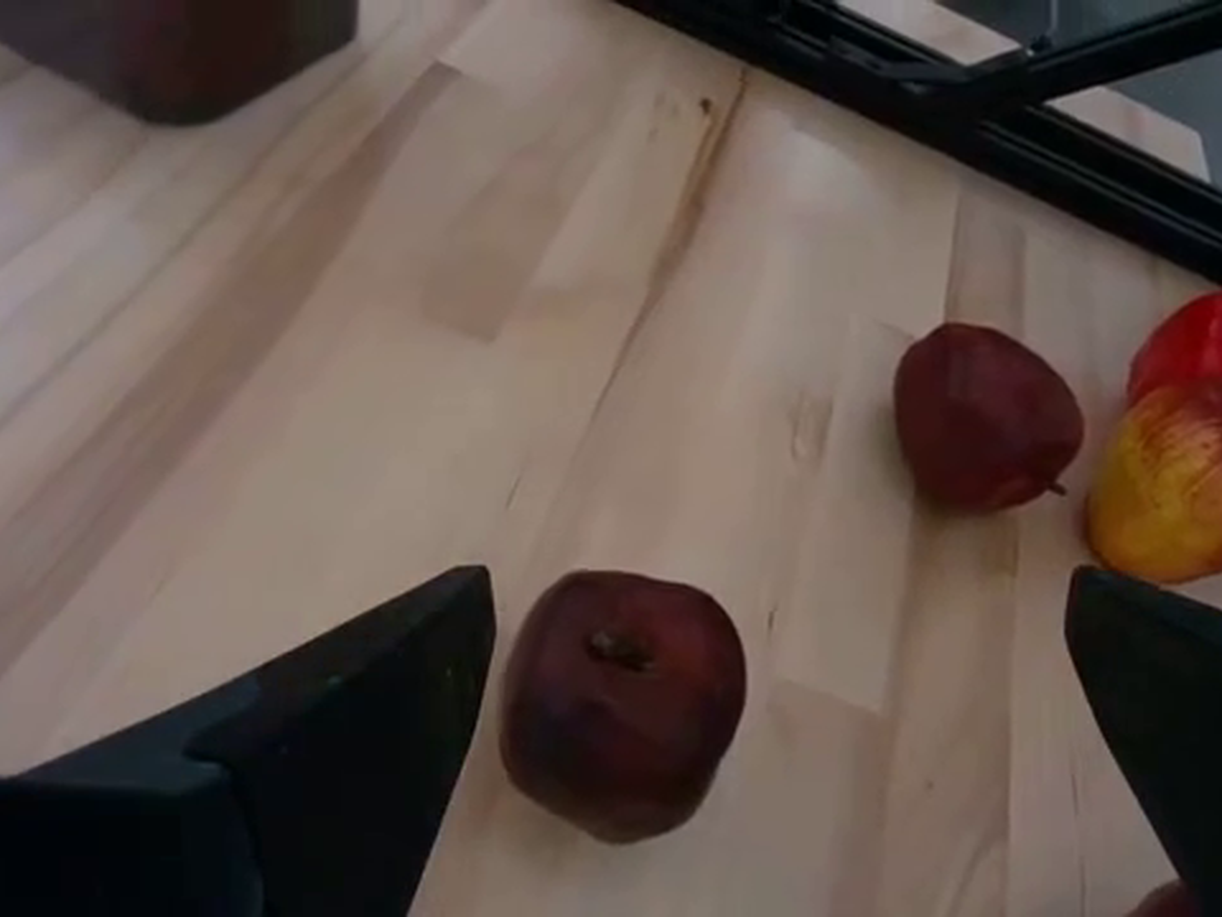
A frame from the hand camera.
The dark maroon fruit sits 187 millimeters from the camera.
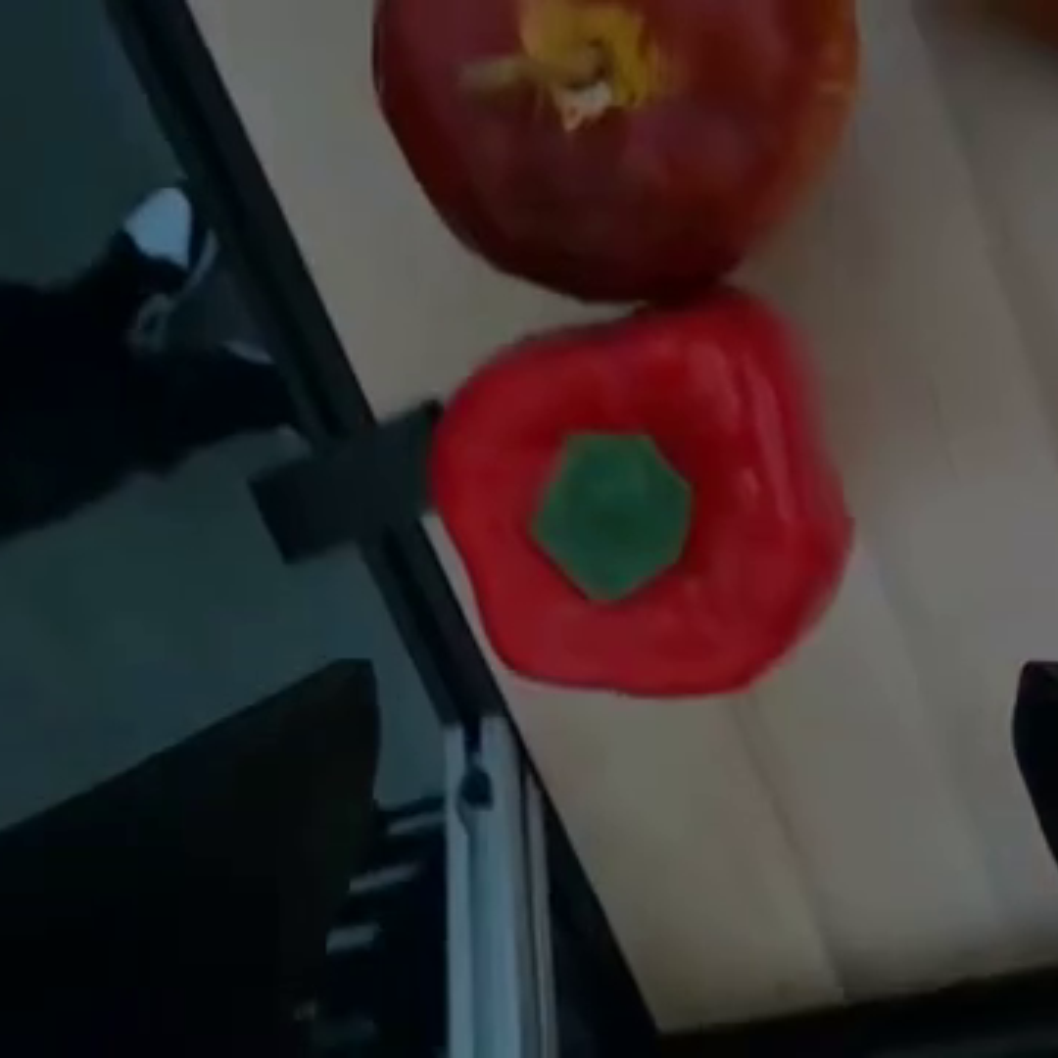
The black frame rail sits 241 millimeters from the camera.
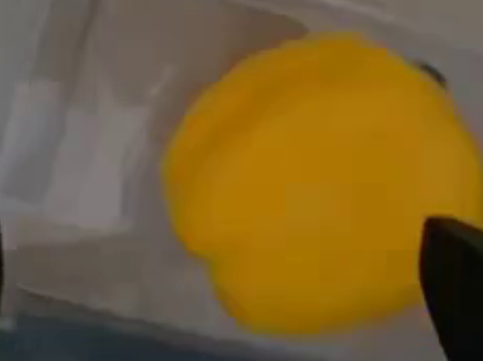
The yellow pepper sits 169 millimeters from the camera.
